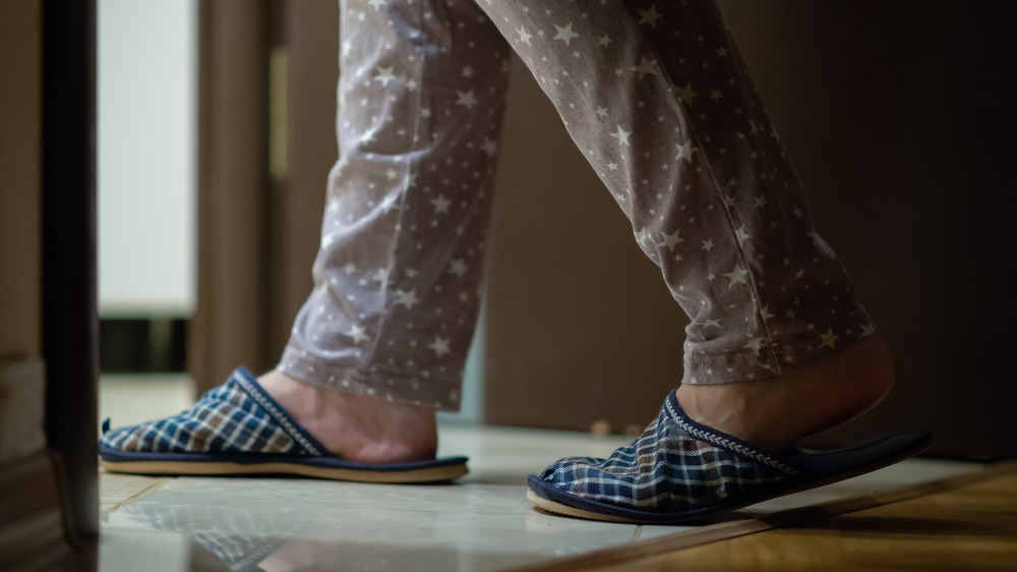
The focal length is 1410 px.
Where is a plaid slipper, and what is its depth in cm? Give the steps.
Location: (698, 471)
Edge pixels: (527, 493), (926, 444)
Size in pixels = √((926 - 527)² + (493 - 444)²) = 402 px
Real size ≈ 25.1 cm
Depth = focal length × real size / size in pixels = 1410 × 25.1 / 402 = 88.0 cm
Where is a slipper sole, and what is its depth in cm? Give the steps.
Location: (285, 471)
Edge pixels: (99, 465), (468, 471)
Size in pixels = √((468 - 99)² + (471 - 465)²) = 369 px
Real size ≈ 27.5 cm
Depth = focal length × real size / size in pixels = 1410 × 27.5 / 369 = 105.1 cm
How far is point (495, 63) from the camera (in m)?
1.085
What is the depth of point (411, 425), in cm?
106.3
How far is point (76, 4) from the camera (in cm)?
76.1
